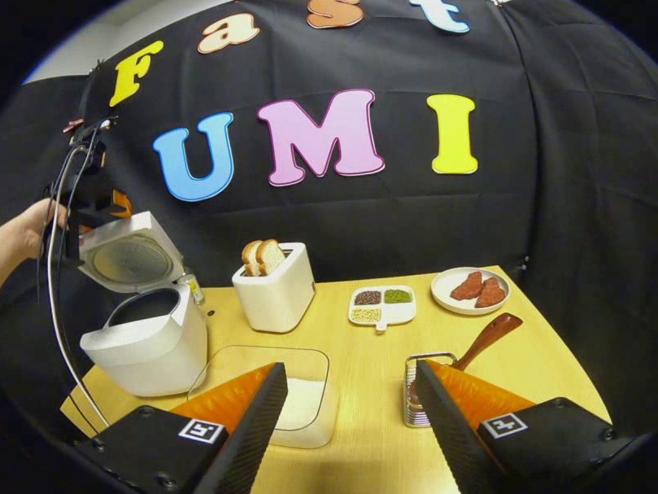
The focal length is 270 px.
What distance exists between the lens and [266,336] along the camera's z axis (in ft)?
1.839

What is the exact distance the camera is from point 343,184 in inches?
30.26

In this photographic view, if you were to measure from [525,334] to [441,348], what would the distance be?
179 mm

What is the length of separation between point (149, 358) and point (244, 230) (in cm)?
57.5

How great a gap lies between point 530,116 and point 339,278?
1.008 meters

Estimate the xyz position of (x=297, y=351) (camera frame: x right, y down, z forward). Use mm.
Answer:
(-51, 180, 370)

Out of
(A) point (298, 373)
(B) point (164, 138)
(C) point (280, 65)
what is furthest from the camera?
(B) point (164, 138)

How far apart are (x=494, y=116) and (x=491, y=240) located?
0.509 metres

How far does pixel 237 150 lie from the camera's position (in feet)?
2.406

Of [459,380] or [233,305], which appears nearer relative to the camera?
[459,380]

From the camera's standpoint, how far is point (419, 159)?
0.730 metres

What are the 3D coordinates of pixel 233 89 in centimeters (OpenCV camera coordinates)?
(-31.9, -57.3, 65.4)

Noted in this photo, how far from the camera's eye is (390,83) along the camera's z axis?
2.116 feet

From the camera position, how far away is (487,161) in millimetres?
715

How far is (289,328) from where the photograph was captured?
1.849 feet

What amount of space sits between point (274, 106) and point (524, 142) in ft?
2.851

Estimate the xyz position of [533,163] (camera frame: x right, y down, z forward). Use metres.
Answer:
(0.749, -0.358, 0.700)

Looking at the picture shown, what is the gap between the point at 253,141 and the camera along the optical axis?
0.724 meters

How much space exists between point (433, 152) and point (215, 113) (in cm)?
71.0

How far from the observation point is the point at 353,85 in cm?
65.3

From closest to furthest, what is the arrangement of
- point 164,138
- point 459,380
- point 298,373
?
point 459,380 < point 298,373 < point 164,138

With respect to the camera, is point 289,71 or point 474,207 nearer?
point 289,71
